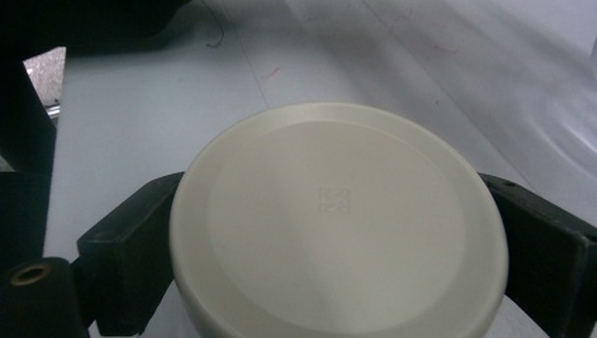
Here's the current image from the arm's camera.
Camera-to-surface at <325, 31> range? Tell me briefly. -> Roughly 19.4 centimetres.
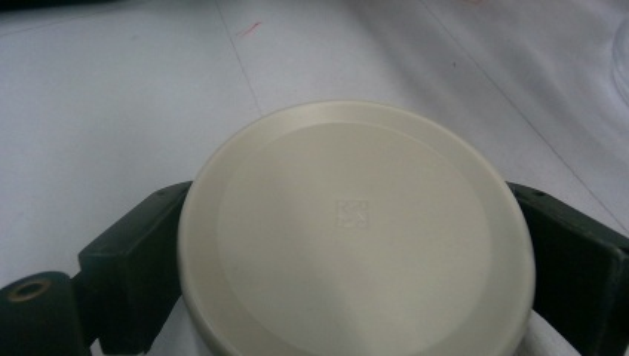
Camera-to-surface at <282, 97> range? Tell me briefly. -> Roughly 12.7 centimetres.
